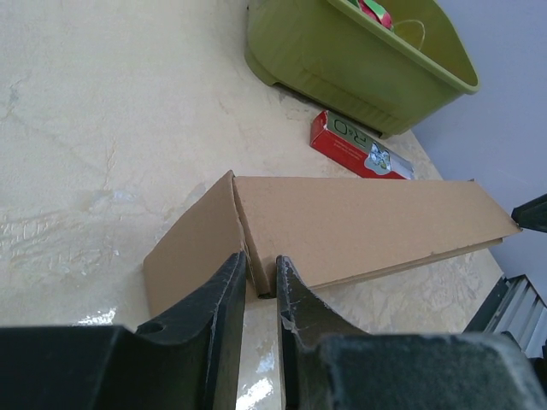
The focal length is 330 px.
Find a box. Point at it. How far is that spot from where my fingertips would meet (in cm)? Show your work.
Where the fingertips would meet: at (260, 262), depth ≈ 14.8 cm
Box: at (346, 230), depth ≈ 18.3 cm
Forward = object depth - fingertip depth = 18.3 - 14.8 = 3.5 cm
Right of the fingertips ≈ 4.5 cm
Down from the fingertips ≈ -1.2 cm
Distance = √(forward² + right² + down²) = √(3.5² + 4.5² + (-1.2)²) = 5.8 cm
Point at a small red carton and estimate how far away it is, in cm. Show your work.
Pixel: (337, 138)
Edge pixels: (350, 170), (371, 136)
Size in the image = √((371 - 350)² + (170 - 136)²) = 40 px
Physical size ≈ 6.4 cm
Distance = focal length · physical size / size in the image = 330 · 6.4 / 40 = 52.8 cm
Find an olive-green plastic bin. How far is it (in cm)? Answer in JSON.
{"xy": [386, 79], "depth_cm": 48.8}
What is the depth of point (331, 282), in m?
0.162
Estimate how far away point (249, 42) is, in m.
0.493
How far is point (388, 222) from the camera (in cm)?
20.5
